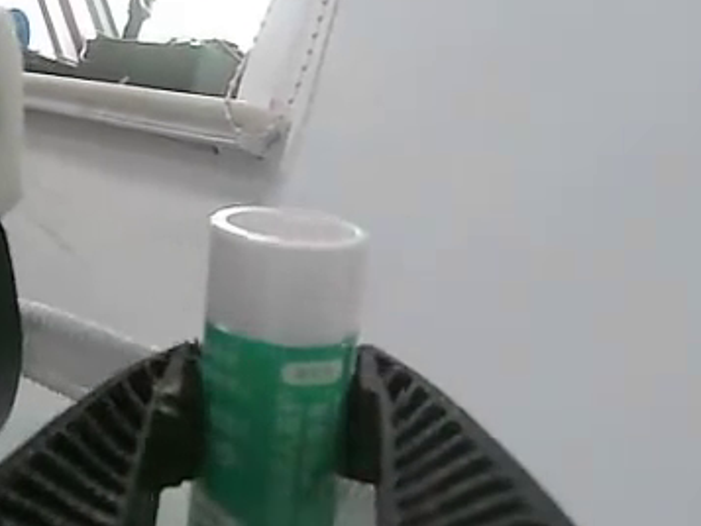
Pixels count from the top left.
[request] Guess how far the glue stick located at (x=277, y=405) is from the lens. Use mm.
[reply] 114mm
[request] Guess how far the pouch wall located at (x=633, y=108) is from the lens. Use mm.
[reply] 501mm
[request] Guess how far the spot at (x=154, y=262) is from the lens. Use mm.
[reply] 699mm
